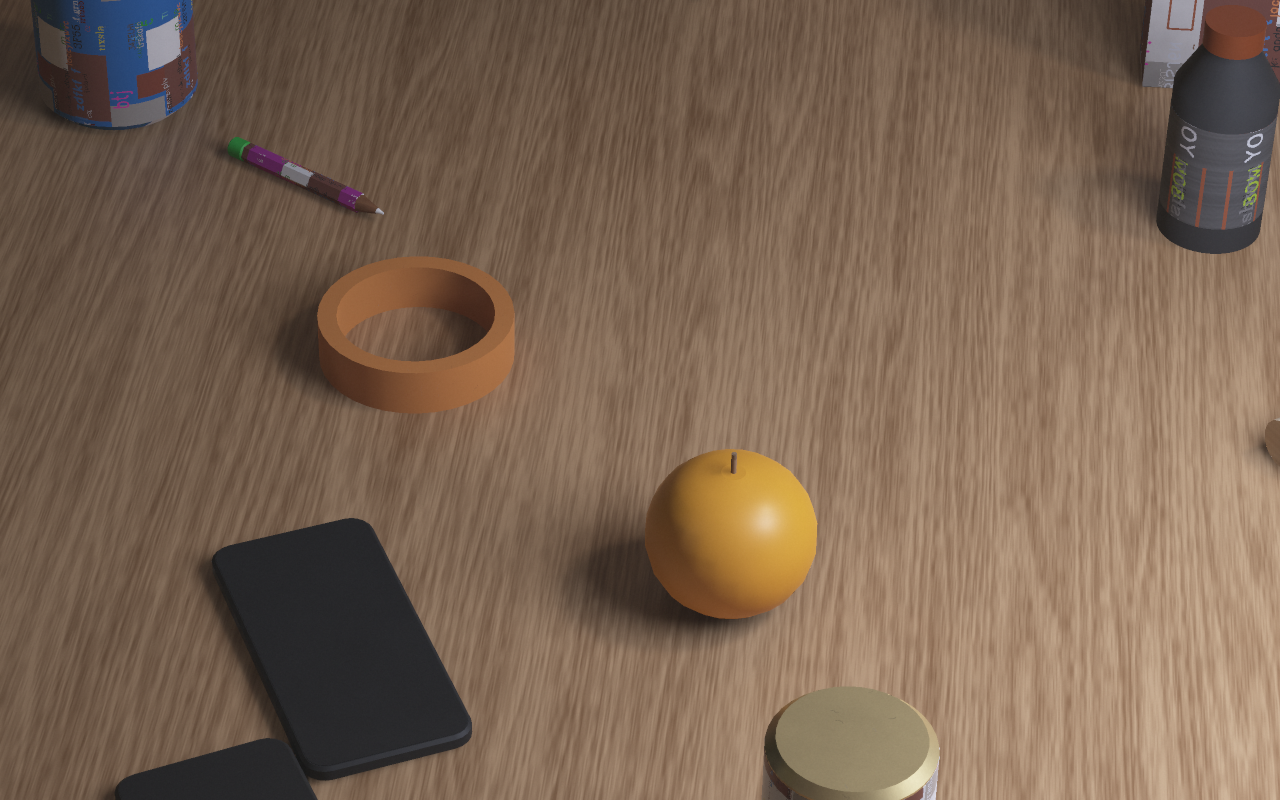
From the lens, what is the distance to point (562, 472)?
1672 millimetres

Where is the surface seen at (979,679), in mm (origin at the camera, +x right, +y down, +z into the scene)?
(147, 121, 1564)

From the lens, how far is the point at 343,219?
1.83 meters

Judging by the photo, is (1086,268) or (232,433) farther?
(1086,268)

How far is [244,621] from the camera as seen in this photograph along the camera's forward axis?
157.4 centimetres

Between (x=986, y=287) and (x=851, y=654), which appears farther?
(x=986, y=287)

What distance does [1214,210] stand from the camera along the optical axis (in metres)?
1.80

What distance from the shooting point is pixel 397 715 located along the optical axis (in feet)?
5.01

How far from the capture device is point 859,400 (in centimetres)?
171.9

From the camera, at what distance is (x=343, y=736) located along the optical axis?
1517 mm

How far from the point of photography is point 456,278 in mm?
1757

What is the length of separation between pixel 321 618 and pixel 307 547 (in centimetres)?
4.9

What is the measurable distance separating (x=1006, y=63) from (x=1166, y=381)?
28.8cm

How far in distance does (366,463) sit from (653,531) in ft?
0.57

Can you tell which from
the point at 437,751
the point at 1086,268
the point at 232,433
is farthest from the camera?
the point at 1086,268

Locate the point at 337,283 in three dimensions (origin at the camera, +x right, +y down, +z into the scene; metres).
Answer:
(-0.147, -0.056, 1.746)

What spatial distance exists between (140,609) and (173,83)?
1.286ft
